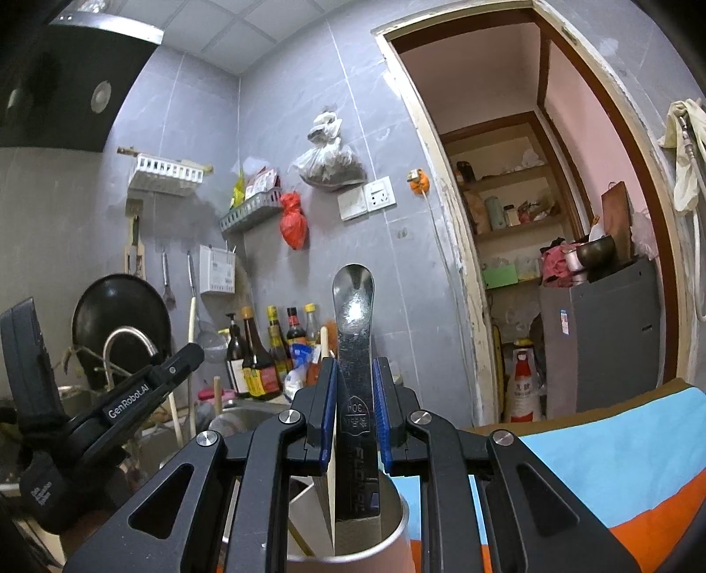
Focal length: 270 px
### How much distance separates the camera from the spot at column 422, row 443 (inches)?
2.8 inches from the camera.

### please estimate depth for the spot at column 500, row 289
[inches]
Depth: 65.2 inches.

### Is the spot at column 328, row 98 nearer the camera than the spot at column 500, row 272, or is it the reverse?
I'd say the spot at column 328, row 98.

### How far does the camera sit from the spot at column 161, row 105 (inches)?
26.8 inches.

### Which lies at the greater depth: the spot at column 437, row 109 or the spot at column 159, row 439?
the spot at column 437, row 109

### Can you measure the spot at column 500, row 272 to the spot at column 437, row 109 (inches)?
About 54.3 inches apart.

